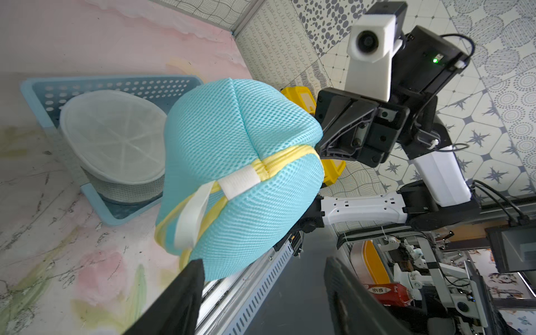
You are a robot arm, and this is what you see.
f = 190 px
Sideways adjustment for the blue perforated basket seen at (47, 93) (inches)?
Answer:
left 12.1 inches
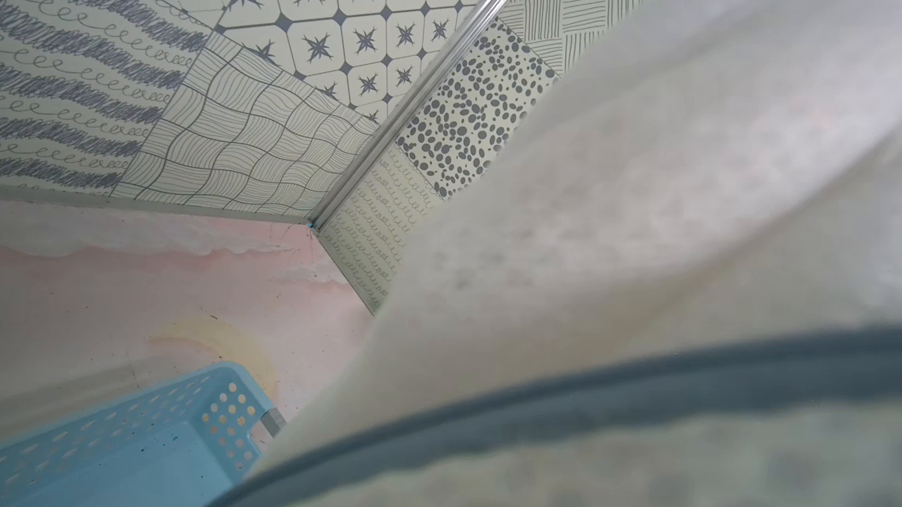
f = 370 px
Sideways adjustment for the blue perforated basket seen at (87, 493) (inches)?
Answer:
left 12.9 inches
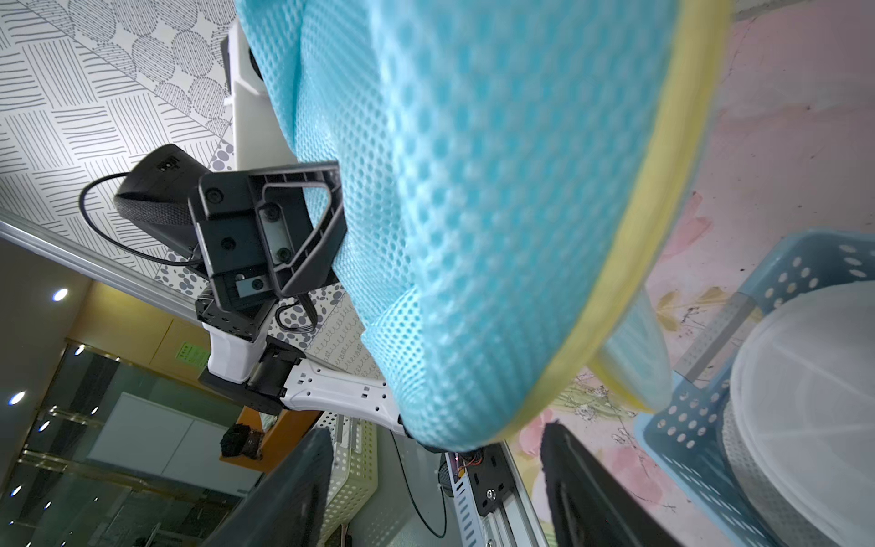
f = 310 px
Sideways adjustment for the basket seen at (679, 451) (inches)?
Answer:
right 8.7 inches
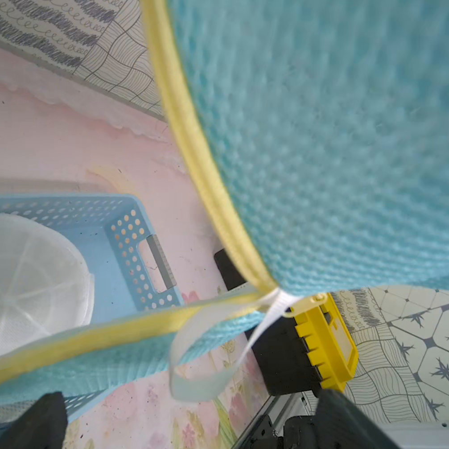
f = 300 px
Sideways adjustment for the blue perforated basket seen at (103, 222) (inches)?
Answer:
left 5.5 inches
